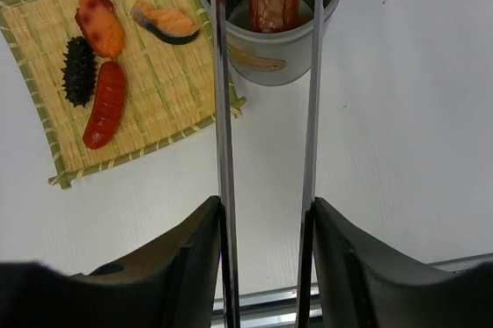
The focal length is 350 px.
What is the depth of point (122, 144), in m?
0.374
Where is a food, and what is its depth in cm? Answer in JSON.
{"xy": [99, 25], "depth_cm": 35.5}
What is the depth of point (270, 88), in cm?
37.7
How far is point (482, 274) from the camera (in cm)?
3.7
